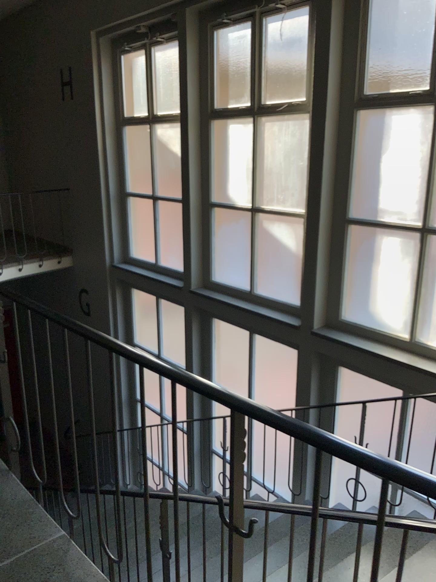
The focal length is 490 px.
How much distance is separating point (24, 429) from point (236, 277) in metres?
3.16

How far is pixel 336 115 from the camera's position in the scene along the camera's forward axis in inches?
143

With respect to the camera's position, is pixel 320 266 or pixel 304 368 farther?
pixel 304 368

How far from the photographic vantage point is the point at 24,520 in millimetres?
1993

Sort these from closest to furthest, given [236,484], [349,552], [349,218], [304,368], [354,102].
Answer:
[236,484] < [349,552] < [354,102] < [349,218] < [304,368]

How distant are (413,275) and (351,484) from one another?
159 centimetres

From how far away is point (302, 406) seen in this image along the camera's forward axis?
4406mm

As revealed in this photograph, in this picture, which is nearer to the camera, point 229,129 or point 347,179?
point 347,179

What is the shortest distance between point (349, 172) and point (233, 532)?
3071 mm

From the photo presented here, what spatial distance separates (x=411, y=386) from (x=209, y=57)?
3.45 m

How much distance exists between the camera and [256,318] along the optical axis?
15.3 feet

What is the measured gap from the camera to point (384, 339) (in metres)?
3.72

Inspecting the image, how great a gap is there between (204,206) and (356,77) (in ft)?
6.42

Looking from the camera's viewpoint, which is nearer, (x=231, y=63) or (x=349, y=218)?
(x=349, y=218)

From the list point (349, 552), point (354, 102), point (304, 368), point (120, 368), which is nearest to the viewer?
point (120, 368)

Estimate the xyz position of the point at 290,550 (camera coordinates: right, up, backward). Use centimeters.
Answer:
(28, -103, -193)

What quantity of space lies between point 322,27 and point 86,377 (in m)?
3.10

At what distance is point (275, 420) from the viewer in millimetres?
1064

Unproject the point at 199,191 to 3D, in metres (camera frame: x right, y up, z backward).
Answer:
(-0.19, 0.99, -4.91)

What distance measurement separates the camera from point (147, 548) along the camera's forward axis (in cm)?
178

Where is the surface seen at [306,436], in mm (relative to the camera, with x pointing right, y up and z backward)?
(182, -306, -1014)

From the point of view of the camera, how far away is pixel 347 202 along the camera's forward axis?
3.78 m

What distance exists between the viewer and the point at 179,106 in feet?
16.1
